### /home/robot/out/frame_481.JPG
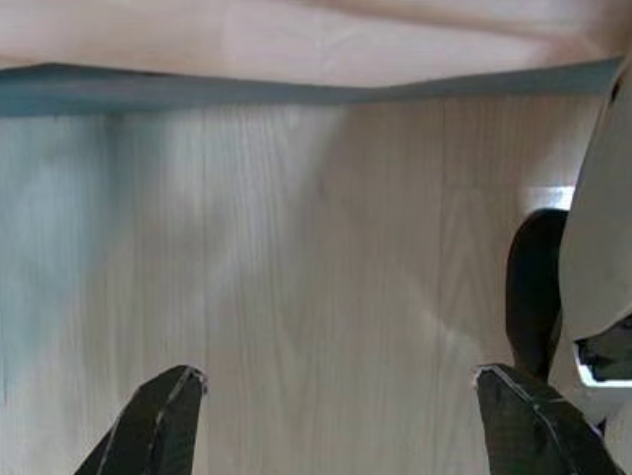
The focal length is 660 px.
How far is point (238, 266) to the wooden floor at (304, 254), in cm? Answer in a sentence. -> From point (238, 266) to the wooden floor at (304, 254) it is 5.7 centimeters.
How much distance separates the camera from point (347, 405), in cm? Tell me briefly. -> The range from the camera to point (347, 405) is 55.1 centimeters.
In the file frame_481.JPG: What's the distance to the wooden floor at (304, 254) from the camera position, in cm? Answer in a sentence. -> The photo places the wooden floor at (304, 254) at a depth of 55.6 centimeters.
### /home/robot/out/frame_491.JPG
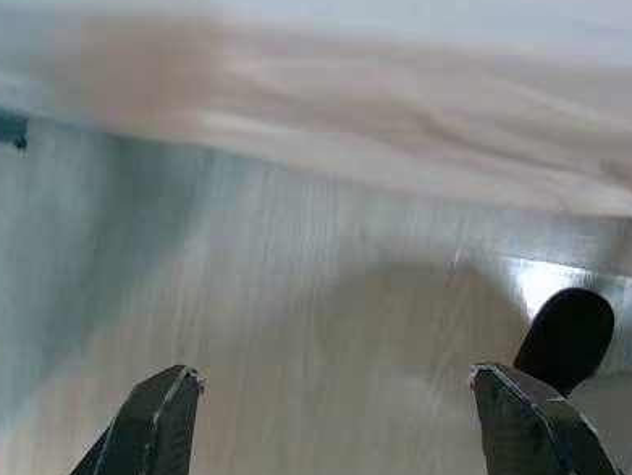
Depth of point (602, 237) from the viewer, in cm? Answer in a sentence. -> The distance between the camera and point (602, 237) comes out to 60.4 centimeters.
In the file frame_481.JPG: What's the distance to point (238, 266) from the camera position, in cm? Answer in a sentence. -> From where the picture was taken, point (238, 266) is about 56.1 centimeters away.
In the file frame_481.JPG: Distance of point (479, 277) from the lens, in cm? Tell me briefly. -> The camera is separated from point (479, 277) by 53.8 centimeters.
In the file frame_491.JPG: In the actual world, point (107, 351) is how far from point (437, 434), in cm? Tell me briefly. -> Going straight from point (107, 351) to point (437, 434) covers 34.3 centimeters.
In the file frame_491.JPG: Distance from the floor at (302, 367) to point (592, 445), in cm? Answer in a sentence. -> Going straight from point (592, 445) to the floor at (302, 367) covers 57.6 centimeters.
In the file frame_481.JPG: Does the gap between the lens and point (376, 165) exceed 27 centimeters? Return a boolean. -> True
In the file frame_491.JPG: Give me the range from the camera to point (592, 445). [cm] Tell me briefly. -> Point (592, 445) appears at a camera distance of 8.2 centimeters.
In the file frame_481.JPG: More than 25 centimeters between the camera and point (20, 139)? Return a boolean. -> True
